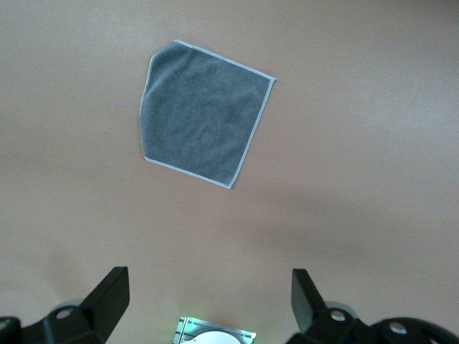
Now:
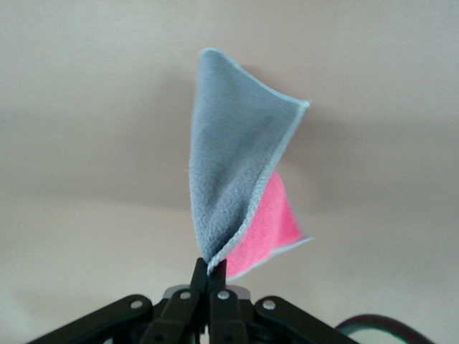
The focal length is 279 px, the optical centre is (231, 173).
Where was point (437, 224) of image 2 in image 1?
[323, 228]
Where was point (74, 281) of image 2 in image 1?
[32, 216]
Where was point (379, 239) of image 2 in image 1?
[279, 231]
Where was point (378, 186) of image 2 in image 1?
[283, 187]
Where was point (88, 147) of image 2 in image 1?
[78, 108]
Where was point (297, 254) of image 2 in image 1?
[217, 230]
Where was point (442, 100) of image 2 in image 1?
[332, 135]
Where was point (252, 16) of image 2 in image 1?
[215, 48]
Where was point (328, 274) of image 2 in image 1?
[238, 252]
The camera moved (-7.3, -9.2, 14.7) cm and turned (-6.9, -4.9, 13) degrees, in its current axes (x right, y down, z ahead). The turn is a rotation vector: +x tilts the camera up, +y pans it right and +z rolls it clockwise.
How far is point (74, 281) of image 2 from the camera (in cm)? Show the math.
In image 1: (32, 216)
Lens distortion: small
With the camera's turn undone = (32, 216) rotated by (6.9, 4.9, -13) degrees = (79, 219)
Disparity in y = 219 − 281 = -62 px
Pixels from centre = 219 − 173 = 46 px
Depth = (focal length × move down − pixels from centre × move ahead) ÷ disparity = (279 × (-9.2) − 46 × 14.7) ÷ (-62) = (-2566.8 − 676.2) ÷ (-62) = -3243 ÷ (-62) = 52.3 cm
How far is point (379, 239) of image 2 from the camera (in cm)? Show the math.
In image 1: (279, 231)
Lens distortion: small
With the camera's turn undone = (279, 231) rotated by (6.9, 4.9, -13) degrees = (311, 183)
Disparity in x = 311 − 379 = -68 px
Pixels from centre = 311 − 231 = 80 px
Depth = (focal length × move right − pixels from centre × move ahead) ÷ disparity = (279 × (-7.3) − 80 × 14.7) ÷ (-68) = (-2036.7 − 1176) ÷ (-68) = -3212.7 ÷ (-68) = 47.2 cm
